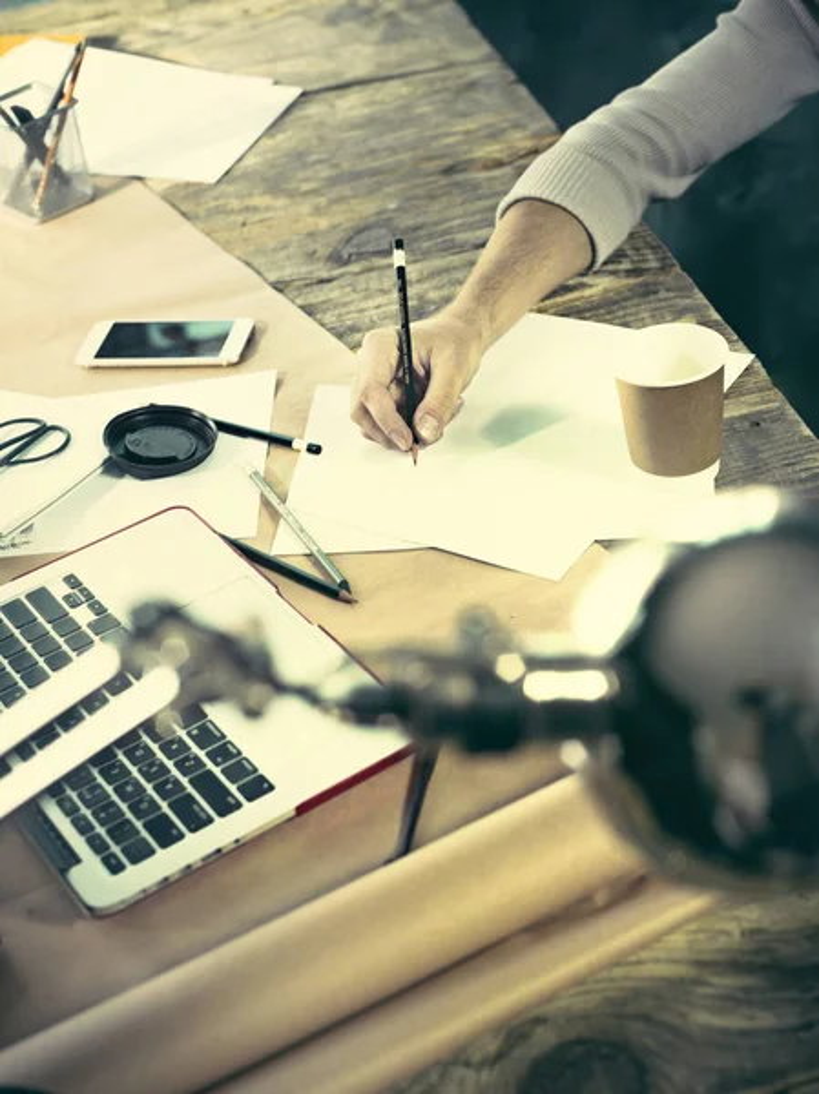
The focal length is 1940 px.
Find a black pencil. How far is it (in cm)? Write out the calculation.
Location: (405, 341)
Edges: (398, 239), (414, 462)
Size in pixels = sqrt((414 - 398)^2 + (462 - 239)^2) = 224 px
Real size: about 16.0 cm
Distance = focal length * real size / size in pixels = 1940 * 16.0 / 224 = 138.6 cm
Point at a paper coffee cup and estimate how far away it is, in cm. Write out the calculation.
Location: (673, 398)
Edges: (672, 476), (675, 323)
Size in pixels = sqrt((675 - 672)^2 + (476 - 323)^2) = 153 px
Real size: about 10.4 cm
Distance = focal length * real size / size in pixels = 1940 * 10.4 / 153 = 131.9 cm
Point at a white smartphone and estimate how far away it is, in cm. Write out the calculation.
Location: (165, 343)
Edges: (79, 349), (248, 338)
Size in pixels = sqrt((248 - 79)^2 + (349 - 338)^2) = 169 px
Real size: about 13.2 cm
Distance = focal length * real size / size in pixels = 1940 * 13.2 / 169 = 151.5 cm
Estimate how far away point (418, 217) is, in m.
1.64
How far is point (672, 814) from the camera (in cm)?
79.0
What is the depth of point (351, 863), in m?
1.10
